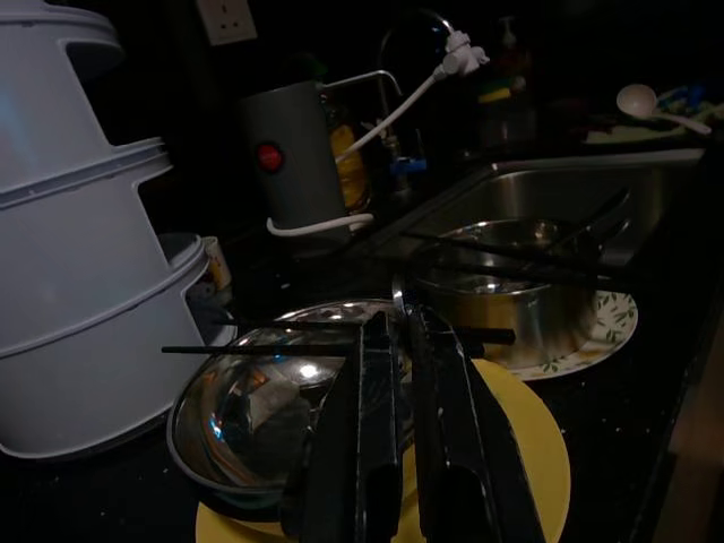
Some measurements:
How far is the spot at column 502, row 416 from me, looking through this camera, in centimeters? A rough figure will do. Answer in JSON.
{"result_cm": 8}
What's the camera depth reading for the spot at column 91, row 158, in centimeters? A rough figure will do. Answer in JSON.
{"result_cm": 33}
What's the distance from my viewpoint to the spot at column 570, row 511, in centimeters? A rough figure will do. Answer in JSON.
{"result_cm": 23}
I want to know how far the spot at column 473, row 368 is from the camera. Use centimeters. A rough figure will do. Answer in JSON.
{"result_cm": 9}
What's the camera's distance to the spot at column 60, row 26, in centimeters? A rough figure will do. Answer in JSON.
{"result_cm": 32}
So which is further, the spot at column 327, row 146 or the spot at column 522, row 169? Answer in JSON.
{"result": "spot at column 522, row 169"}
